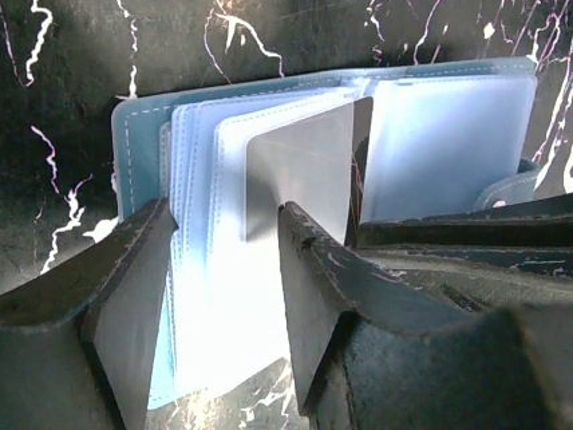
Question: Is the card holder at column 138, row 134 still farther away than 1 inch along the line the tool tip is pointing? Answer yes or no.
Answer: no

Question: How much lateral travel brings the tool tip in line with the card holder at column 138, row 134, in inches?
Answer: It's 0.9 inches to the left.

